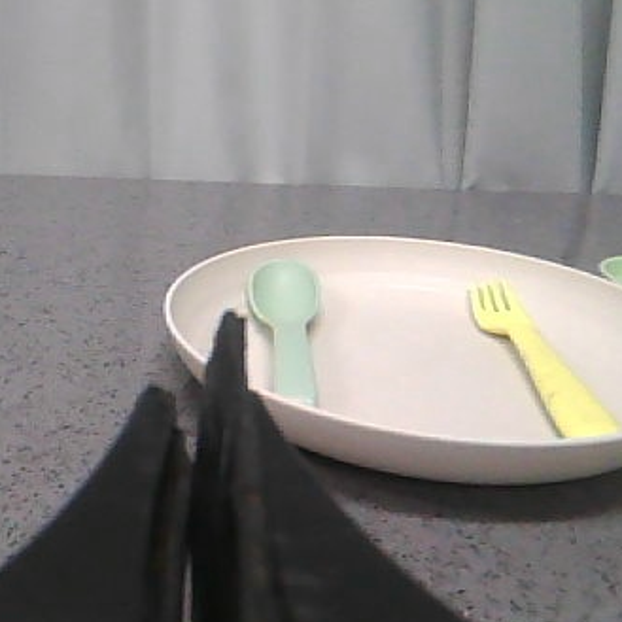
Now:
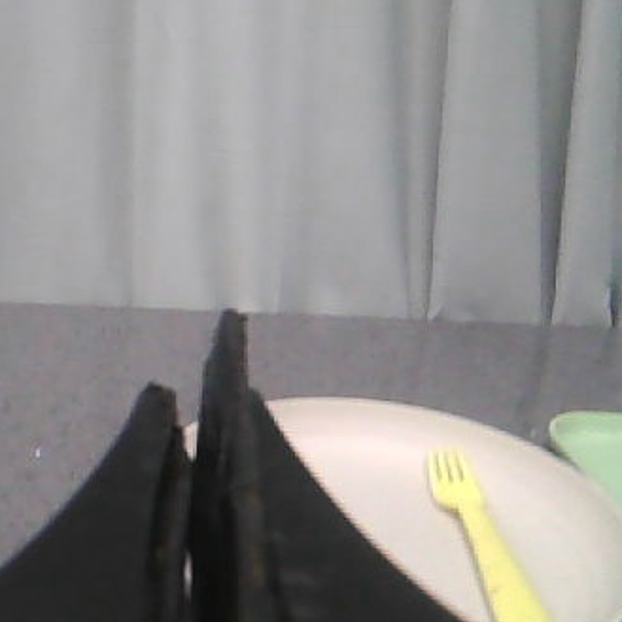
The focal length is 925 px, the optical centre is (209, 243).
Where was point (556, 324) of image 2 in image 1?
[598, 192]
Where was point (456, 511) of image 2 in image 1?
[504, 334]
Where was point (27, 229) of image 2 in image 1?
[39, 96]
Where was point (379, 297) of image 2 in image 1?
[409, 167]
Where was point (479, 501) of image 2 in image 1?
[529, 326]
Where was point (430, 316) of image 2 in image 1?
[464, 186]
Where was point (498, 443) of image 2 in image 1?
[547, 273]
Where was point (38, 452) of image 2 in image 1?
[55, 291]
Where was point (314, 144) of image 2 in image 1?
[342, 0]
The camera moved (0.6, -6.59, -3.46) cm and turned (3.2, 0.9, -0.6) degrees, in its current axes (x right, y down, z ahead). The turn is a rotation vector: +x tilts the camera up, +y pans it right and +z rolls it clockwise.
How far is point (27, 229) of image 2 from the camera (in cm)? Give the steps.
Same point in image 1: (39, 96)
Lens distortion: small
Corrected for the turn = (39, 96) rotated by (-3.2, -0.9, 0.6) degrees = (27, 146)
Parallax in y = 146 - 229 = -83 px
Pixels from centre = 146 - 243 = -97 px
Depth = (focal length * move down - pixels from centre * move ahead) / parallax = (925 * (-6.59) - (-97) * (-3.46)) / (-83) = (-6095.75 - 335.62) / (-83) = -6431.37 / (-83) = 77.5 cm
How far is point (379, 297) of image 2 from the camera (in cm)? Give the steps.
Same point in image 1: (409, 167)
Lens distortion: small
Corrected for the turn = (409, 167) rotated by (-3.2, -0.9, 0.6) degrees = (394, 221)
Parallax in y = 221 - 297 = -76 px
Pixels from centre = 221 - 243 = -22 px
Depth = (focal length * move down - pixels from centre * move ahead) / parallax = (925 * (-6.59) - (-22) * (-3.46)) / (-76) = (-6095.75 - 76.12) / (-76) = -6171.87 / (-76) = 81.2 cm
